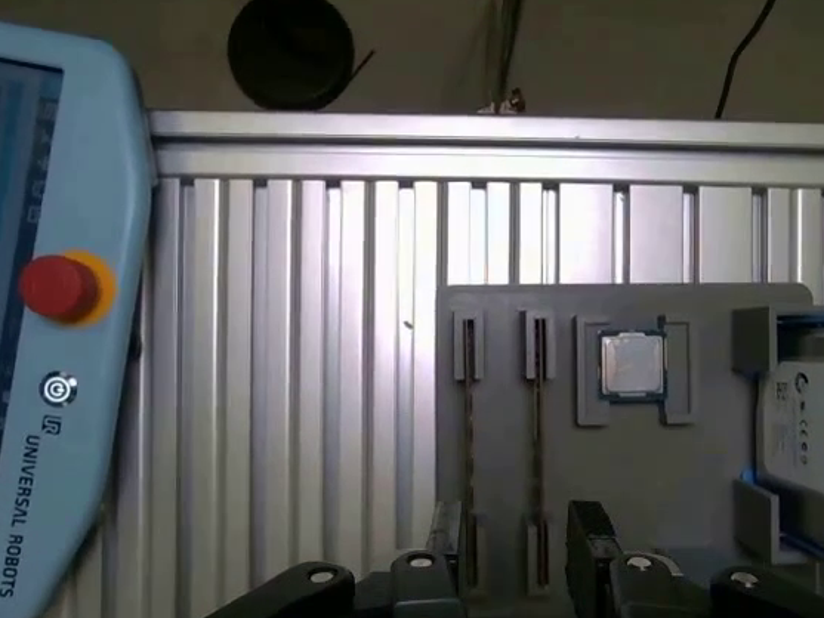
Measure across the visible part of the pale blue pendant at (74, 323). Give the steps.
Physical size ≈ 25.6 cm
Opposite edges: (74, 36), (74, 558)
Size in the image = 558 − 36 = 522 px
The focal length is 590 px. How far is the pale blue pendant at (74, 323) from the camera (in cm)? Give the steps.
Distance from the camera = focal length × physical size / size in the image = 590 × 25.6 / 522 = 28.9 cm
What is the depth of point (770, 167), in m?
0.327
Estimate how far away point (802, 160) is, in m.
0.328
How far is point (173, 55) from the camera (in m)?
1.127
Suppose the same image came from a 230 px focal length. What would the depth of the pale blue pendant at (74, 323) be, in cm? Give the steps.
Distance from the camera = focal length × physical size / size in the image = 230 × 25.6 / 522 = 11.3 cm
